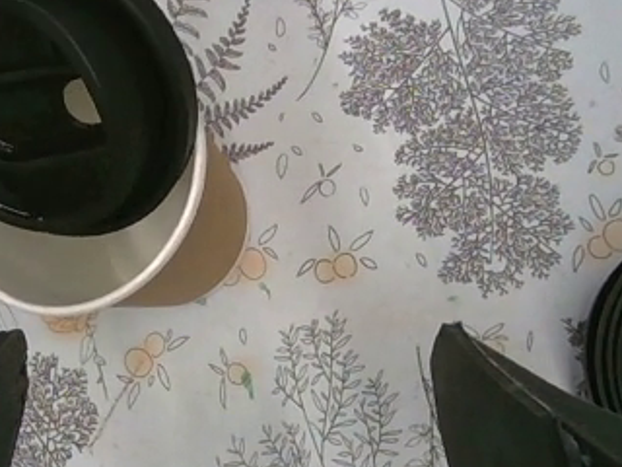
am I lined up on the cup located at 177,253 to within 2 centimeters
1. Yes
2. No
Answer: 2. No
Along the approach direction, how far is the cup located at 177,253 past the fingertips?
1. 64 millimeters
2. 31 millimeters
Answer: 1. 64 millimeters
